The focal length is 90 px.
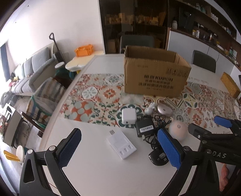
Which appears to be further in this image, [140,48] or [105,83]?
[105,83]

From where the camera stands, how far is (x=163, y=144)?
0.292 ft

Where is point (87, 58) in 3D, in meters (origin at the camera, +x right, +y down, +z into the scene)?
(-0.508, -0.693, 1.277)

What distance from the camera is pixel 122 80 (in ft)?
1.41

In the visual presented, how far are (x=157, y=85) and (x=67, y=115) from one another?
14.07 inches

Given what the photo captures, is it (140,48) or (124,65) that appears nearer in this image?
(124,65)

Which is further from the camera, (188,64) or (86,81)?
(86,81)

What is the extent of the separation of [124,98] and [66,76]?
390mm

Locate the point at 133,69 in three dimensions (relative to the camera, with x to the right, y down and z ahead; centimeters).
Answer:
(4.5, -10.4, 27.7)

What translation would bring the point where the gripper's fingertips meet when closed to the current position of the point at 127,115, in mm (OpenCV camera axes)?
(24, 4, 140)

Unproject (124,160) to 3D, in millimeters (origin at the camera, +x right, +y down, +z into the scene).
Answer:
(13, 157, 216)

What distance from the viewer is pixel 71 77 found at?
4.334 ft

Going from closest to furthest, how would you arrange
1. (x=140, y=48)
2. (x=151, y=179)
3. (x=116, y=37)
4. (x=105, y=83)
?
(x=151, y=179)
(x=140, y=48)
(x=105, y=83)
(x=116, y=37)

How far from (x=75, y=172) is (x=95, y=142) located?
11.7cm

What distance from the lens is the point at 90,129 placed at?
0.925 feet

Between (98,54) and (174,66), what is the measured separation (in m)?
1.39

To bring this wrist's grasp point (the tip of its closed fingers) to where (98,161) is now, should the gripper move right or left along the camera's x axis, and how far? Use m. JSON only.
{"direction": "left", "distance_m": 0.060}

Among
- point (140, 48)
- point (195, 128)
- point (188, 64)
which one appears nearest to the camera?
point (195, 128)

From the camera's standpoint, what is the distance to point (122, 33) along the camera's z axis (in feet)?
3.42

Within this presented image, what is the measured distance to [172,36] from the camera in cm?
75.4

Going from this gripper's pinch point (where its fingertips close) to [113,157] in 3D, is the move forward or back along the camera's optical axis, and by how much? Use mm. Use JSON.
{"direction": "forward", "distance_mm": 93}

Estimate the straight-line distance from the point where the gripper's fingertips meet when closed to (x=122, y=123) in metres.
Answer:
0.16

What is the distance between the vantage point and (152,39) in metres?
0.78

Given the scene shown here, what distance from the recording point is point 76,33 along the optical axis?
1.22 metres

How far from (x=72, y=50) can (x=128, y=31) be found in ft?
3.87

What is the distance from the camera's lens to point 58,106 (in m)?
0.34

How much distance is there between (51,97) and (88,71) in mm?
270
